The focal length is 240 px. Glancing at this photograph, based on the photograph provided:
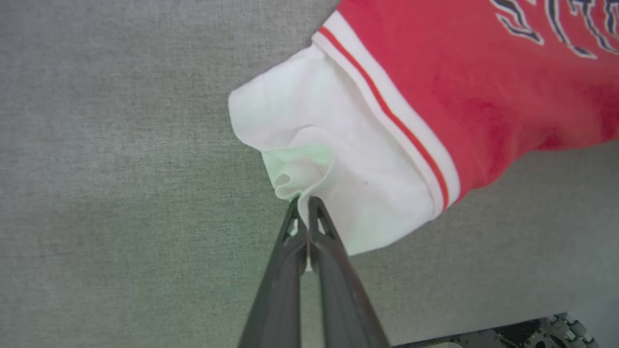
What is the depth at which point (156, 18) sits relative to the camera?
0.11 meters

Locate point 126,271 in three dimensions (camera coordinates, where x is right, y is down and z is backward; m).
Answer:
(-0.094, 0.054, -0.119)

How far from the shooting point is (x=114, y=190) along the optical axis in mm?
113

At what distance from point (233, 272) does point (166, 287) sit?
0.04m

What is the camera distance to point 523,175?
143 millimetres

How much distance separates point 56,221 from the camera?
4.39 inches

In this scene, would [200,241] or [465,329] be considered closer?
[200,241]

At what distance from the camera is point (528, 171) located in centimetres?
14.3

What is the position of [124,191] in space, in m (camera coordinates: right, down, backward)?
(-0.089, 0.011, -0.114)

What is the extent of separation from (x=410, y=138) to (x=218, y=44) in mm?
104

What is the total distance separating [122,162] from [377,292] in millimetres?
157

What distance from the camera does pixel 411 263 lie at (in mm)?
141

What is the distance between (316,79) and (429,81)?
0.186ft

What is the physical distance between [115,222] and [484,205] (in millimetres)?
208

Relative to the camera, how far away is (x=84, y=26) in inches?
4.28

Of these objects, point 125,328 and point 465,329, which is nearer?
point 125,328

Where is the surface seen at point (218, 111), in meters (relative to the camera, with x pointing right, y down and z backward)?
(-0.044, -0.028, -0.116)

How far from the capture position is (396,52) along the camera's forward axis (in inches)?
4.50

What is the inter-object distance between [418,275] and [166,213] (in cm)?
14.9

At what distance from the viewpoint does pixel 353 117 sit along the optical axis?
0.380ft
